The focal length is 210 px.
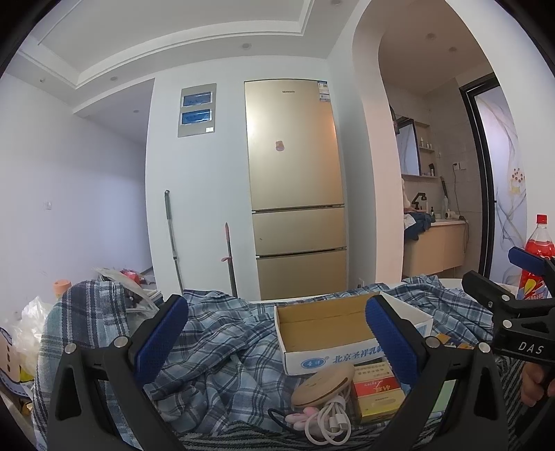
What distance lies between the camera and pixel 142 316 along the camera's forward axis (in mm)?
345

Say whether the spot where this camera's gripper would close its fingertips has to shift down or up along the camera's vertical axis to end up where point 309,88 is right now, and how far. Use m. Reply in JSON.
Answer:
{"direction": "up", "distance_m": 0.931}

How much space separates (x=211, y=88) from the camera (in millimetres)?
1491

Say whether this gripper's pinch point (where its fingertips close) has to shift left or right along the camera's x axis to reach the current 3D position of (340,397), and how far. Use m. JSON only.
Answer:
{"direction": "right", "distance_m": 0.067}

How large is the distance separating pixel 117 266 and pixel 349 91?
3.55m

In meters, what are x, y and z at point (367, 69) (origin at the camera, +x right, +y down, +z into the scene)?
(0.687, -1.253, 1.149)

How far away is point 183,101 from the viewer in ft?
4.86

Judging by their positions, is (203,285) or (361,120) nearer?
(361,120)

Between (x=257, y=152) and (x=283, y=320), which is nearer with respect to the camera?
(x=283, y=320)

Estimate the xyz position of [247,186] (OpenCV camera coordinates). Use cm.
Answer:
(-23.5, -37.0, 162.0)

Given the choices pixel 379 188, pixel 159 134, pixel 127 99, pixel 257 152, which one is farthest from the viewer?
pixel 127 99

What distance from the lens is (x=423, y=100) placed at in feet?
5.41

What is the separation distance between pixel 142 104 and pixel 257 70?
154.0 centimetres

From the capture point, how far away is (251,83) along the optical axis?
1.05m

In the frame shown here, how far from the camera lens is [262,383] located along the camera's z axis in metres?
0.24

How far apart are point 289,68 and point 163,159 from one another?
1400 mm

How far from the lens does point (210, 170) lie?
5.184 ft

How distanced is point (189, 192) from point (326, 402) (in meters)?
1.68

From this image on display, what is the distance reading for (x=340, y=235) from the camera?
46.74 inches

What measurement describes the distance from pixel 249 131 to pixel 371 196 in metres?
0.88

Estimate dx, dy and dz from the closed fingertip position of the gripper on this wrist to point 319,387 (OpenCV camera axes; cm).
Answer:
(4.8, 14.2, 6.6)

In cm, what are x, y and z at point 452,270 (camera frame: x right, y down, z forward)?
(178.6, 36.6, 160.5)

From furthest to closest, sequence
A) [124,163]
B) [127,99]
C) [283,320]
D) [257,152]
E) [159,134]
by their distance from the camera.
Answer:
[124,163]
[127,99]
[159,134]
[257,152]
[283,320]

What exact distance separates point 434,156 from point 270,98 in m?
1.81

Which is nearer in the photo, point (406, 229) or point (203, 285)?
point (406, 229)

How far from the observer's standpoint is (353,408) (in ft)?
0.56

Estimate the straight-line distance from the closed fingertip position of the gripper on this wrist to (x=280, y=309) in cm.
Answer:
30.3
